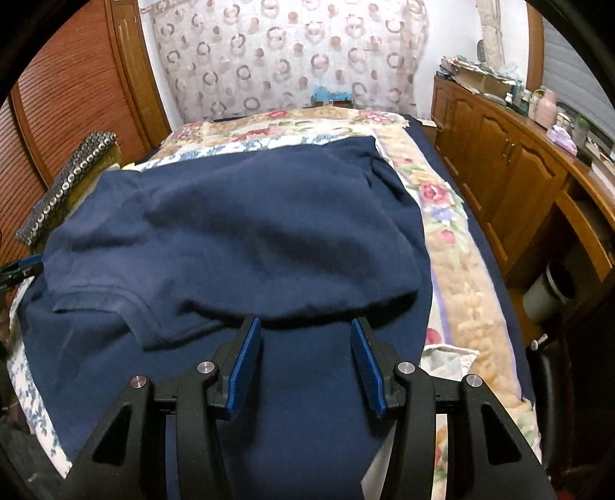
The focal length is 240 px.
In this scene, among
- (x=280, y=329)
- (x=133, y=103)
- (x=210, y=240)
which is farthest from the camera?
(x=133, y=103)

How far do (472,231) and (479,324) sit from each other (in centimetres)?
26.9

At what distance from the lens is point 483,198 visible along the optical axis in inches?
40.42

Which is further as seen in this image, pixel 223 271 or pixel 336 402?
pixel 223 271

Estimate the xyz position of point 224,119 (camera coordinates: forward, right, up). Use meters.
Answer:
(1.259, -0.520, 0.909)

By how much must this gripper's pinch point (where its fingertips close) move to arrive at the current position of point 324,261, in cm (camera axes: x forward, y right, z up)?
(0.4, 0.9, 3.7)

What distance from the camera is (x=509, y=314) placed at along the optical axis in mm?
362

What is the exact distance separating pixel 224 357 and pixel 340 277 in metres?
0.075

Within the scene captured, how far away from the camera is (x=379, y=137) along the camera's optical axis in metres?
0.896

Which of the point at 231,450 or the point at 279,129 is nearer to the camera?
the point at 231,450

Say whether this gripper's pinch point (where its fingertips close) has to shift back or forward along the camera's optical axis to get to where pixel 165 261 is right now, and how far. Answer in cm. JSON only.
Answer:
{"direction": "forward", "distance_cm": 2.5}

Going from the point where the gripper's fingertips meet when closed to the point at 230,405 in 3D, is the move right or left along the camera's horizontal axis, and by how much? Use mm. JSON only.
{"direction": "left", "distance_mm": 24}

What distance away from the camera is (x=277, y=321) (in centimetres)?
12.8

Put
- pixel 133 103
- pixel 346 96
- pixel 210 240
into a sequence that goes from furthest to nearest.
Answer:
1. pixel 346 96
2. pixel 133 103
3. pixel 210 240

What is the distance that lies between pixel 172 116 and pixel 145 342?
247.2 cm

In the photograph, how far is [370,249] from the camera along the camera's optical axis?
0.425 ft

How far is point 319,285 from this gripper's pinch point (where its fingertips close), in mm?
25

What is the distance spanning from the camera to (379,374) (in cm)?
7.5

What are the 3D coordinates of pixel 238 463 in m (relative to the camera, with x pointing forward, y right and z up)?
(0.080, -0.032, -0.094)

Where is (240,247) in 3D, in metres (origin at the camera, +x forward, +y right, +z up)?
(0.148, -0.042, 0.010)

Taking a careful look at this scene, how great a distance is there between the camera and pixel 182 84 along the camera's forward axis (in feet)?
4.840

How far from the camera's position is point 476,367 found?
0.312 metres

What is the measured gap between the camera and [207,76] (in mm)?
1442

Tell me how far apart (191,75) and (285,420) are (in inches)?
93.54

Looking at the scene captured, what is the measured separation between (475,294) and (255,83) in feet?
6.698

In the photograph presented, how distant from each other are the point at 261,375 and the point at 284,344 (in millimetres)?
21

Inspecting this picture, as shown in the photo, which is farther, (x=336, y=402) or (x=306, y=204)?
(x=306, y=204)
